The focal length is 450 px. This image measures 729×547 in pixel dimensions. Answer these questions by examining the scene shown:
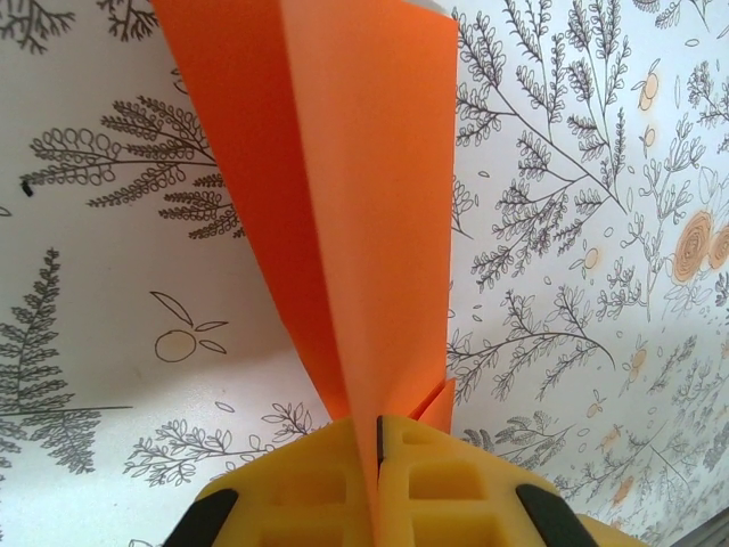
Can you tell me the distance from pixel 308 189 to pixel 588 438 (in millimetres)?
213

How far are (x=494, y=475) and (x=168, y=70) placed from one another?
0.297 ft

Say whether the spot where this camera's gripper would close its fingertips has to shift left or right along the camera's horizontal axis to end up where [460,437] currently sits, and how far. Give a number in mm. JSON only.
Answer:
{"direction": "right", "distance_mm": 33}

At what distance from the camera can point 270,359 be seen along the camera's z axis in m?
0.113

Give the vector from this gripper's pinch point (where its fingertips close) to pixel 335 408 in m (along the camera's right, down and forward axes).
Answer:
(-0.011, 0.004, 0.032)

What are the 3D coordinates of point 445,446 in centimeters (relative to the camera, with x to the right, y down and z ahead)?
(1.3, 3.0, 7.6)

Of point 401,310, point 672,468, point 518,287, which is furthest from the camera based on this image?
point 672,468

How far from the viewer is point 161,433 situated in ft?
0.336

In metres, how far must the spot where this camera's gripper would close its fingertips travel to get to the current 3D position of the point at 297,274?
0.041

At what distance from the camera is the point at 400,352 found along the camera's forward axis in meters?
0.131

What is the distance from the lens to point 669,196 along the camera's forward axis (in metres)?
0.204

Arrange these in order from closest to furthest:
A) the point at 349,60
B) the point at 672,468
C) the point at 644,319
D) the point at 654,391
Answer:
1. the point at 349,60
2. the point at 644,319
3. the point at 654,391
4. the point at 672,468

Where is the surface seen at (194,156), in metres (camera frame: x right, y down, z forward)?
(-0.035, -0.024, 0.089)

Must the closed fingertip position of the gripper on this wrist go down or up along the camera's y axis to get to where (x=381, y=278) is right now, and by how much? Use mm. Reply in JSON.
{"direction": "up", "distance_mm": 33}

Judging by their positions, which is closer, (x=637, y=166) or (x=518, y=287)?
(x=518, y=287)

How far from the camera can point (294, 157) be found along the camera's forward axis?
0.316ft

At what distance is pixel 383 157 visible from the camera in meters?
0.110

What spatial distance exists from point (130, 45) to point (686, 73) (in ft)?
0.678

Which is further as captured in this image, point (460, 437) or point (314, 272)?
point (460, 437)

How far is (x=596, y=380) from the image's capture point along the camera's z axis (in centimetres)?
21.7

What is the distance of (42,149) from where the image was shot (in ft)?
0.249

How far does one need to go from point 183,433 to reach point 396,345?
6.0 cm

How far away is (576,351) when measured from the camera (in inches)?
7.80

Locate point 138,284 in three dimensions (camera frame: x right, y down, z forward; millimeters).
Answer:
(-47, 2, 91)

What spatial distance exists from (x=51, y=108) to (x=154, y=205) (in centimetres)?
2.3

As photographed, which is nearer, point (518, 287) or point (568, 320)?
point (518, 287)

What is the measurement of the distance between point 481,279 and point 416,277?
31 millimetres
